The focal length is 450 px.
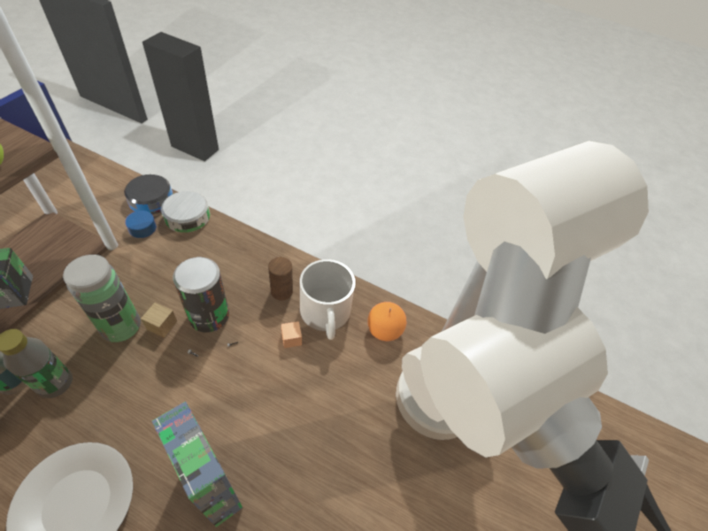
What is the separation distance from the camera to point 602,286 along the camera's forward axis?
207.7 cm

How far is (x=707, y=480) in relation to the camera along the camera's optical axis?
2.180 ft

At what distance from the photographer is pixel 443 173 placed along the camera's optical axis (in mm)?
2465

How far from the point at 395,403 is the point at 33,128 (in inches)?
35.46

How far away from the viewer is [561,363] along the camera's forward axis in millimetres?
326

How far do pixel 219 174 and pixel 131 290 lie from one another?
5.372 ft

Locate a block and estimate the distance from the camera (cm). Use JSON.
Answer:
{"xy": [159, 319], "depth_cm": 70.7}

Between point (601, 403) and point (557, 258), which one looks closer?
point (557, 258)

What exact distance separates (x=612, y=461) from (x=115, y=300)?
627mm

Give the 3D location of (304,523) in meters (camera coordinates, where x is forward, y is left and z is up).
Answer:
(0.585, 0.064, -0.334)

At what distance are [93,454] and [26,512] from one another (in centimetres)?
9.0

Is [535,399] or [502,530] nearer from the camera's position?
[535,399]

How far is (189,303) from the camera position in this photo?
0.67m

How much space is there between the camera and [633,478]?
0.38 meters

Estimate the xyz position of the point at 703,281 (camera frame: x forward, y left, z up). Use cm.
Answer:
(215.0, -166.2, -7.8)

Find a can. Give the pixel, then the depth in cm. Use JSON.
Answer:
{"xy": [147, 193], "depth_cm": 86.9}

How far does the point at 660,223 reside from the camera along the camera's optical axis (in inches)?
93.58

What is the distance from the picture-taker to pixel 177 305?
0.76 metres

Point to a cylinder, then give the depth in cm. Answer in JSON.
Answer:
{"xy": [280, 278], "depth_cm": 73.6}
